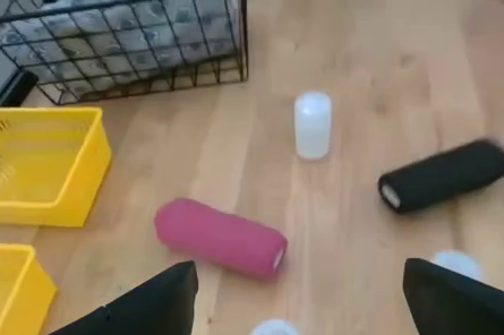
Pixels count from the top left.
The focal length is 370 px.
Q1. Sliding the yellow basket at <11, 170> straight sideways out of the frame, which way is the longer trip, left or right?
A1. Right.

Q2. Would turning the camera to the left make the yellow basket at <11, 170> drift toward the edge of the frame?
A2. No.

